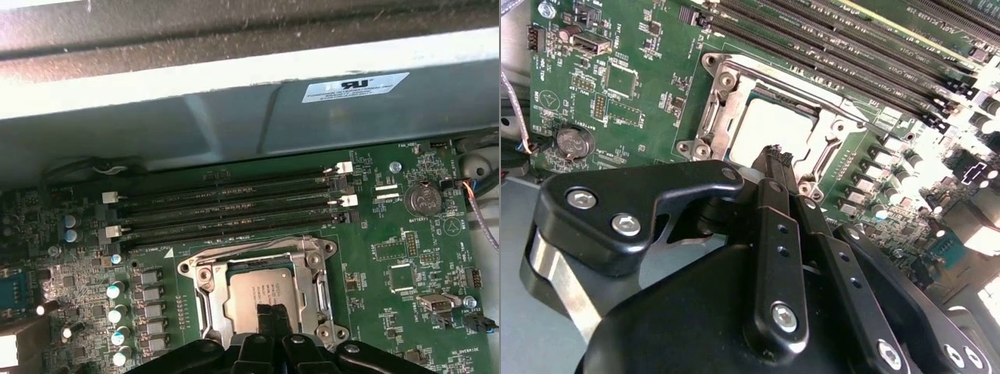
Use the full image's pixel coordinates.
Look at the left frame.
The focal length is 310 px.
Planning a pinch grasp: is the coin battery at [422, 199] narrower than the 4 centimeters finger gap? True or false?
true
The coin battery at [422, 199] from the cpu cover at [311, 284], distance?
~9.1 centimeters
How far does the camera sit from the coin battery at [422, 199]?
~19.9 centimeters
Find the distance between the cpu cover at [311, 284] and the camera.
~19.2 centimeters
